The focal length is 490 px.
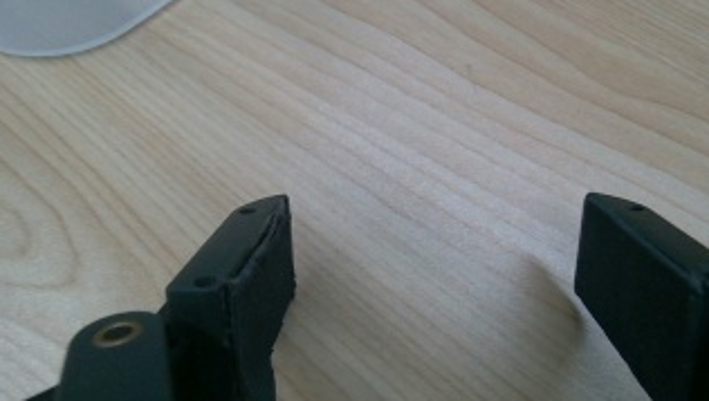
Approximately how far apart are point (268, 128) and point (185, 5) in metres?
0.05

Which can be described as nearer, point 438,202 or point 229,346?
point 229,346

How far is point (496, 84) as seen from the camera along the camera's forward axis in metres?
0.13

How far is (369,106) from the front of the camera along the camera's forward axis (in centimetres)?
12.9

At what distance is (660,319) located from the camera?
0.219 feet

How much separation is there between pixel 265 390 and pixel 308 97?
0.08m

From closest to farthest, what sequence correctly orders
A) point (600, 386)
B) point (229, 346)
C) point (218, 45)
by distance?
point (229, 346) < point (600, 386) < point (218, 45)

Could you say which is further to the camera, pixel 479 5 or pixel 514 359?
pixel 479 5

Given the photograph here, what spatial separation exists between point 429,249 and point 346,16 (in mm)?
75

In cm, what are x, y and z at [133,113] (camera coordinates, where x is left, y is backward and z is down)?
(5.6, -12.9, -2.2)

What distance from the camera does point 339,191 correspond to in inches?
4.67

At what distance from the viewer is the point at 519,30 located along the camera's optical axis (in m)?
0.14

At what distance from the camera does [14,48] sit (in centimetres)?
13.7

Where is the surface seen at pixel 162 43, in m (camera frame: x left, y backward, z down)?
(0.053, -0.138, -0.043)

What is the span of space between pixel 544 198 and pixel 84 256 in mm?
107

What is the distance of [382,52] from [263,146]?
0.04m

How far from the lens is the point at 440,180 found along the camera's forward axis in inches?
4.70

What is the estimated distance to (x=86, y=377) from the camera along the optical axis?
0.06 meters

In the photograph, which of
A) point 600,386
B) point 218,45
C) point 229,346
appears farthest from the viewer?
point 218,45

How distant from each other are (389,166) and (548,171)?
0.133 ft

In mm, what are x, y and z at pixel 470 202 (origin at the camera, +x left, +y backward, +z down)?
(-28, -117, 1)

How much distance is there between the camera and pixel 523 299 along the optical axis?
10.7 centimetres

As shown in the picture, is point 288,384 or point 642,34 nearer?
point 288,384
